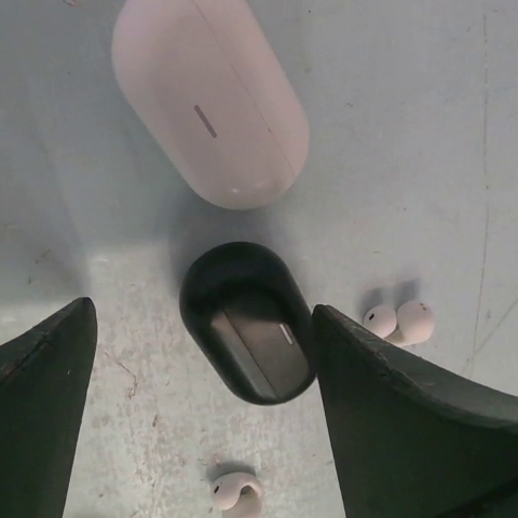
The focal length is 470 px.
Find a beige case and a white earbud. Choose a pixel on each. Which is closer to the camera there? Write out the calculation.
Beige case: pixel (205, 85), depth: about 11.7 cm
White earbud: pixel (236, 493), depth: about 20.0 cm
Comparison: 11.7 < 20.0
Closer to the camera: beige case
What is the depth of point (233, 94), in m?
0.119
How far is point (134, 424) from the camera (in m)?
0.182
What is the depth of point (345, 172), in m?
0.163
